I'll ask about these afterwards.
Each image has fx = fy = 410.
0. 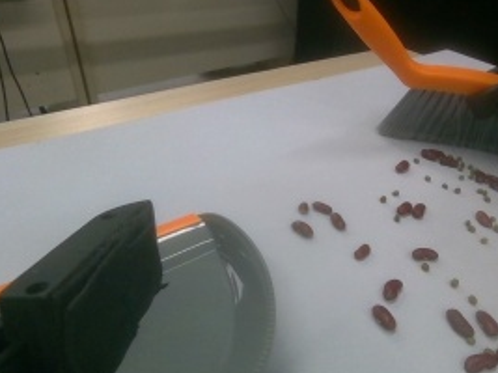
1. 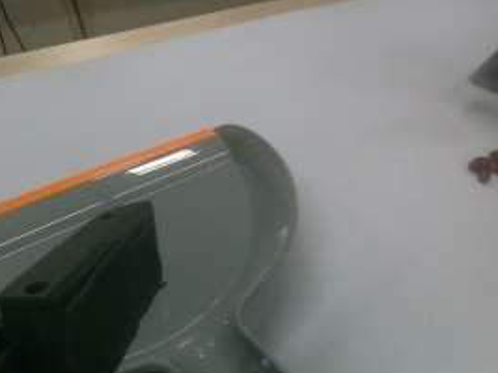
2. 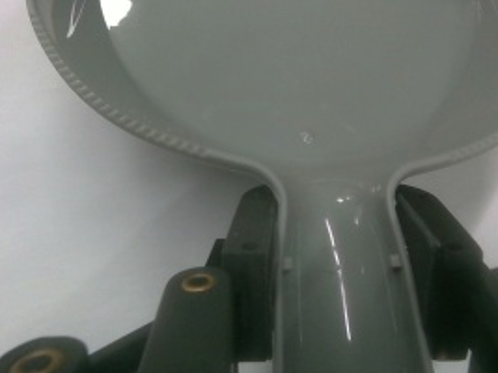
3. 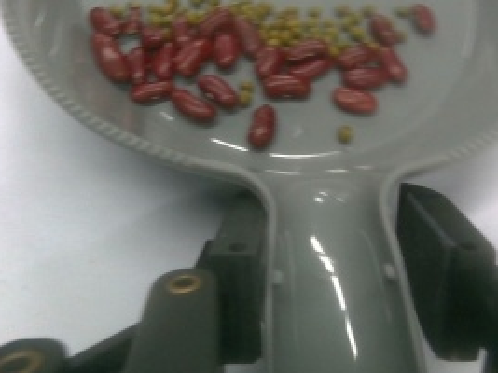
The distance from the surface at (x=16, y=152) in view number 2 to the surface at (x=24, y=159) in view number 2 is 0.005 meters.
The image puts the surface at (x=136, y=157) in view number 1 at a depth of 0.260 meters.
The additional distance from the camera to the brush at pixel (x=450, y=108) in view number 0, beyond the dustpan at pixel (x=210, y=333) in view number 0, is 0.225 meters.
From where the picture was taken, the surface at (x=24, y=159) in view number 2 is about 0.177 meters away.
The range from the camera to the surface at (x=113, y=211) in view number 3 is 0.141 meters.
